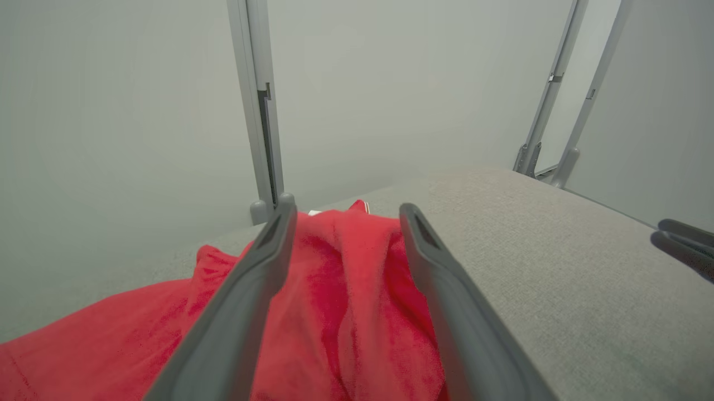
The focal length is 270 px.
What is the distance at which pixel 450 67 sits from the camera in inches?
28.80

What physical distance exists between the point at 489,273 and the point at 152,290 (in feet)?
1.10

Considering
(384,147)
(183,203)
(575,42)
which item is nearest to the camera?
(183,203)

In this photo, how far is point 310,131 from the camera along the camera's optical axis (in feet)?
2.06

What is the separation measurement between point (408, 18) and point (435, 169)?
1.467 ft

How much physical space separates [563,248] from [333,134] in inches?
19.62

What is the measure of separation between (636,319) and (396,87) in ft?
2.00

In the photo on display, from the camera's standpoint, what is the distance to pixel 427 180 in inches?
19.32

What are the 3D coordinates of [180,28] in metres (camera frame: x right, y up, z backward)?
(-0.283, 0.273, -0.430)

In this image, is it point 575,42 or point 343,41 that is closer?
point 343,41

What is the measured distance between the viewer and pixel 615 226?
39.8 centimetres

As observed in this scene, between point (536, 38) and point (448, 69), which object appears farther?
point (536, 38)

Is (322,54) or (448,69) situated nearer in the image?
(322,54)

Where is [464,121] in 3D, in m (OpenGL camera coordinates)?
(0.350, 0.233, -0.861)

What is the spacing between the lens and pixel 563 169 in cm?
107.4

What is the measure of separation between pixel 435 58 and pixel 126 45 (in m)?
0.64

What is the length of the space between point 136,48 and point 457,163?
0.88 meters

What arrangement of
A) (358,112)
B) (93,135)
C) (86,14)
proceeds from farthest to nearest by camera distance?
1. (358,112)
2. (93,135)
3. (86,14)

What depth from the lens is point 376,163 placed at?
2.520ft

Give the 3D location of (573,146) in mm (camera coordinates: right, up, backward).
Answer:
(841, 186, -1019)

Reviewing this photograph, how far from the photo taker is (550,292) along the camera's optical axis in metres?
0.28

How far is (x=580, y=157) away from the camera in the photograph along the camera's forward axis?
1011 millimetres

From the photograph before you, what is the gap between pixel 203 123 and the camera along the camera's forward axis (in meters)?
0.51
